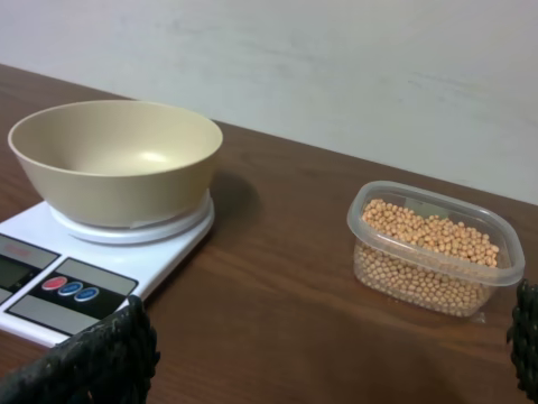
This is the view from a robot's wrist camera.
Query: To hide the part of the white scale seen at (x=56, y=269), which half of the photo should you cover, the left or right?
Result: left
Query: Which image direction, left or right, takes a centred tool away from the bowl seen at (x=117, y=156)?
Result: right
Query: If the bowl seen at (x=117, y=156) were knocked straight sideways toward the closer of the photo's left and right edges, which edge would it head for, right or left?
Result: left
